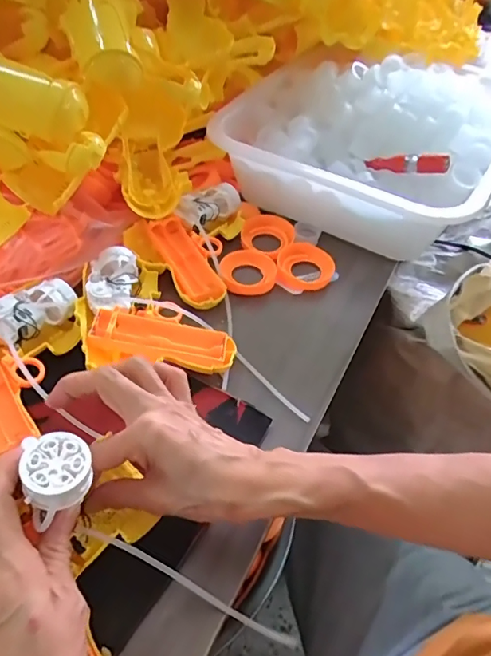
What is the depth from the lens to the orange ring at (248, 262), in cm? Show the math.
Edge pixels: (220, 272), (277, 272)
Actual size parallel to the image plane ≈ 5.7 cm
Size in pixels = 277 - 220 = 57 px
Focal length ≈ 490 px
Distance from the camera = focal length · actual size / size in pixels = 490 · 5.7 / 57 = 49.0 cm
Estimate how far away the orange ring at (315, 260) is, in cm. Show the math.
Edge pixels: (276, 267), (335, 267)
Actual size parallel to the image plane ≈ 6.0 cm
Size in pixels = 335 - 276 = 59 px
Distance from the camera = focal length · actual size / size in pixels = 490 · 6.0 / 59 = 49.8 cm
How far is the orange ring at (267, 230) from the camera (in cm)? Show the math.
Edge pixels: (244, 222), (292, 241)
Actual size parallel to the image plane ≈ 5.6 cm
Size in pixels = √((292 - 244)² + (241 - 222)²) = 52 px
Distance from the camera = focal length · actual size / size in pixels = 490 · 5.6 / 52 = 52.8 cm
